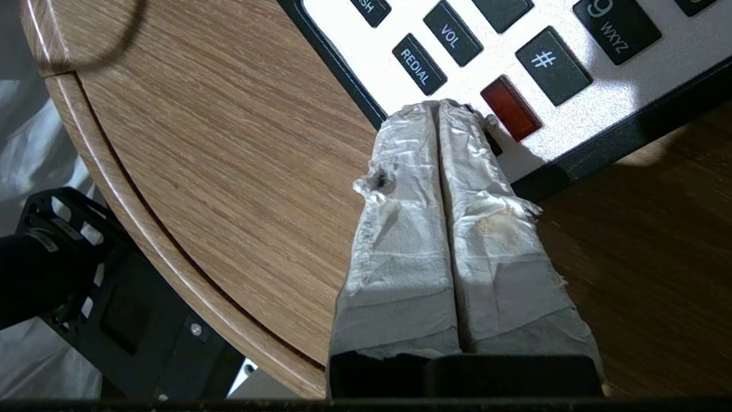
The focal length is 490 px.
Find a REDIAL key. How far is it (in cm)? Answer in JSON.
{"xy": [419, 66], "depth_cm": 12.1}
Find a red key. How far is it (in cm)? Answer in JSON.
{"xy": [510, 107], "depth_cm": 11.4}
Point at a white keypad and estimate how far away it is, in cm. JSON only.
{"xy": [549, 2], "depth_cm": 9.9}
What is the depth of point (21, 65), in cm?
55.6
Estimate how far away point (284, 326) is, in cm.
22.4
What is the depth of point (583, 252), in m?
0.150
